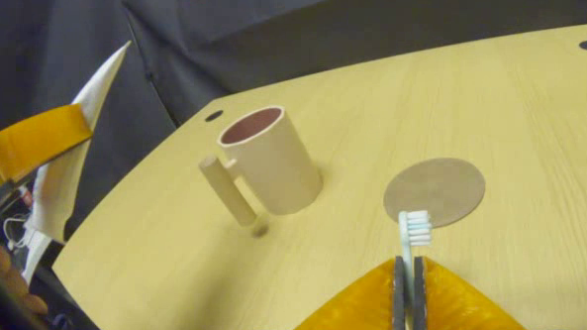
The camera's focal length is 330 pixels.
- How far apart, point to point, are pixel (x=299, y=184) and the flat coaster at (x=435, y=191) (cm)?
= 13.3
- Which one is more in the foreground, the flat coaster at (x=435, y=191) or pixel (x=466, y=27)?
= flat coaster at (x=435, y=191)
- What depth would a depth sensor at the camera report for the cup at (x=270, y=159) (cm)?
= 30.0
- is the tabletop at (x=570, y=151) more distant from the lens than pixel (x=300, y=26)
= no
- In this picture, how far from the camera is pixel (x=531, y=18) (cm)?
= 41.3
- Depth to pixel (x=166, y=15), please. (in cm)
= 90.4
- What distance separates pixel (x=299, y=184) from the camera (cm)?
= 32.4
